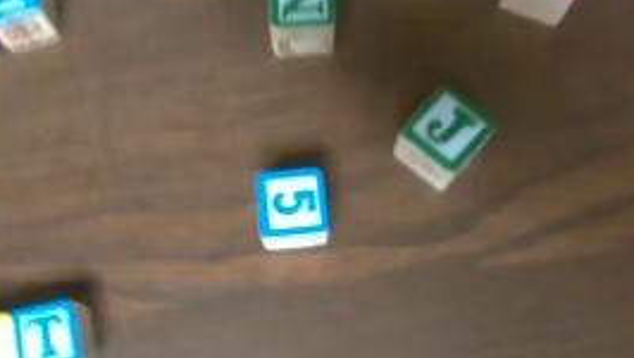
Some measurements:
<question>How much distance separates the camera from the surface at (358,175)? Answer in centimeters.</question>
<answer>That's 38.9 centimeters.</answer>
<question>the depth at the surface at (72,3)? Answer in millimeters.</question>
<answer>Looks like 414 millimeters.</answer>
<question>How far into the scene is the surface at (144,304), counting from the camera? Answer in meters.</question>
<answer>It's 0.371 meters away.</answer>
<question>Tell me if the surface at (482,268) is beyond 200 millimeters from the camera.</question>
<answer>yes</answer>
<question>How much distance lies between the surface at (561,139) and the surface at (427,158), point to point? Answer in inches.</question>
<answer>approx 2.8 inches</answer>
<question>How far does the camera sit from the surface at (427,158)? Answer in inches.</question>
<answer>About 14.4 inches from the camera.</answer>
